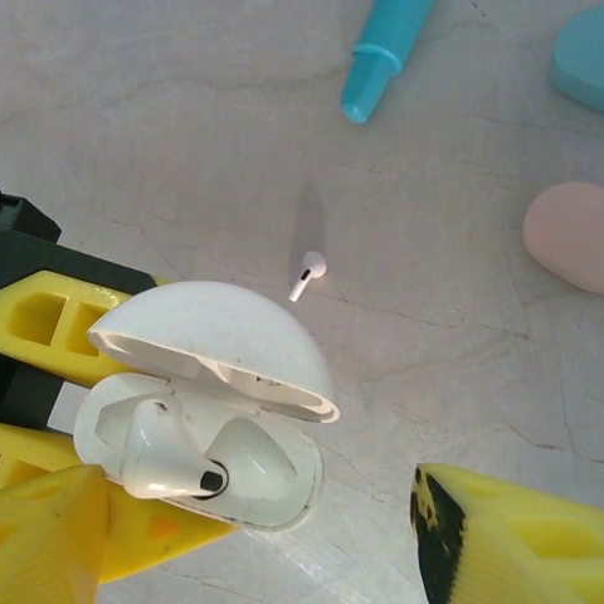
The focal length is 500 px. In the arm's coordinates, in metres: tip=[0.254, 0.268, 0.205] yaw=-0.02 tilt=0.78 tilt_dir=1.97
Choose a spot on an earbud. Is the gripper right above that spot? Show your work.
Earbud: pixel (164, 464)
Going straight down, the gripper lands at: (259, 490)
Gap right in the image ≈ -0.012 m
Gap up in the image ≈ 0.005 m
Image right, in the arm's axes = (cos(yaw), sin(yaw)) = (cos(-0.02), sin(-0.02)) = (1.000, -0.020)
Image up, in the arm's axes = (-sin(yaw), cos(yaw)) = (0.020, 1.000)
Move = gap right * image right + gap up * image up = -0.012 * (1.000, -0.020) + 0.005 * (0.020, 1.000) = (-0.012, 0.005) m
New position = tip + move = (0.254, 0.268) + (-0.012, 0.005) = (0.242, 0.273) m
Length of the move = sqrt((-0.012)^2 + 0.005^2) = 0.013 m
Lined up (within 0.02 m)? 0.013 < 0.02, so yes
